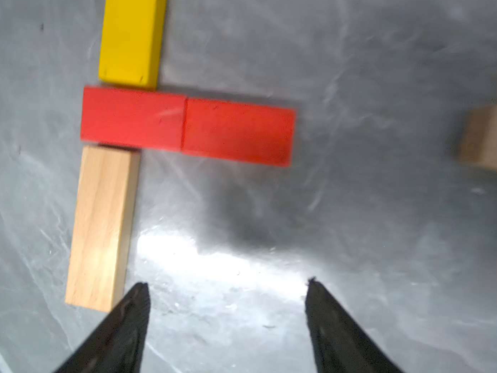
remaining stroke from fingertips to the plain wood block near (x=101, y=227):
4.6 cm
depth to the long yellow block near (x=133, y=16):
13.5 cm
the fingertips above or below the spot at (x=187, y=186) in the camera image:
below
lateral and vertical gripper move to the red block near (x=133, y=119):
4.9 cm to the left, then 4.6 cm up
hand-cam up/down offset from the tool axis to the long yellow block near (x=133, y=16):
9.5 cm up
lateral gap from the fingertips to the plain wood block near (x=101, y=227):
6.9 cm to the left
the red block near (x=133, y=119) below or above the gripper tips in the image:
above
